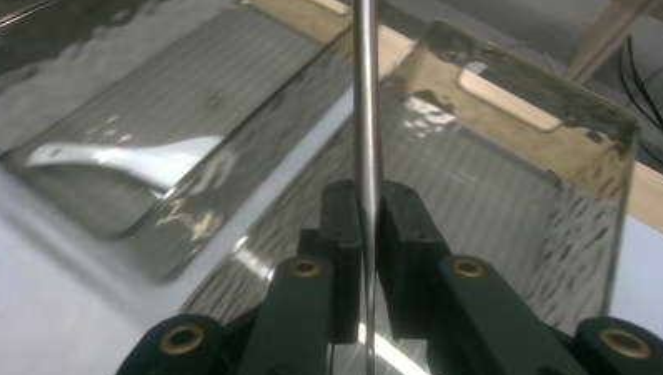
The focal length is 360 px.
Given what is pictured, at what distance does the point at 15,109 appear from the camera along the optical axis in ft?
0.76

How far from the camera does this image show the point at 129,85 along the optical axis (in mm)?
285

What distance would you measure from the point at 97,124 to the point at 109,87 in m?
0.04

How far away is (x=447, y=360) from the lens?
67 mm

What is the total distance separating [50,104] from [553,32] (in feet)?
5.88

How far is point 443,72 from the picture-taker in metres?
0.29

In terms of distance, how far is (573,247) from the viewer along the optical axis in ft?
0.73

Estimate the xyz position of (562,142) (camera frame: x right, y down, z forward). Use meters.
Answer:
(0.176, -0.034, 0.273)

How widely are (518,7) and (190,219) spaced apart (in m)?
1.78

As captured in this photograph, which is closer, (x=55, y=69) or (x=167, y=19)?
(x=55, y=69)

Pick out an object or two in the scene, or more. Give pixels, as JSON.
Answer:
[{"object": "thin metal rod", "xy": [365, 110]}]

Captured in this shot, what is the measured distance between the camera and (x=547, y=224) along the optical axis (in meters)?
0.27

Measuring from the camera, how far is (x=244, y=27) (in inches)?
13.27

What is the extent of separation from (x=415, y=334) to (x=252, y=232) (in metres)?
0.10

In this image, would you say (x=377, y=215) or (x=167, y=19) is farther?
(x=167, y=19)

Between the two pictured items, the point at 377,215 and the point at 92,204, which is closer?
the point at 377,215

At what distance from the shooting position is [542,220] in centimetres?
27.1

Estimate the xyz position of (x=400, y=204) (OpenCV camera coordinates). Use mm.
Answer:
(17, 4, 91)
